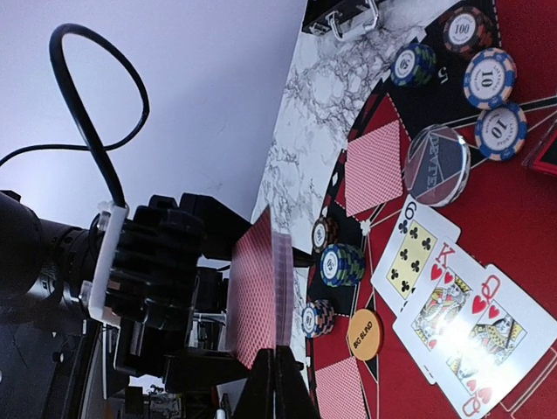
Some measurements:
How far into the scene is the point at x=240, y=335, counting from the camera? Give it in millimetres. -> I'd say 140 mm.
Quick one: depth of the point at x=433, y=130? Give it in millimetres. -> Close to 201 mm.
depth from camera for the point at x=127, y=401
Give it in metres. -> Close to 2.58 m.
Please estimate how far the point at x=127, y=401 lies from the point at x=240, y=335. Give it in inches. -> Approximately 141 in.
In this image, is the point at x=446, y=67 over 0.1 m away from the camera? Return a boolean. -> True
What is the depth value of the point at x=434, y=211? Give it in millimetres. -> It's about 202 mm away.
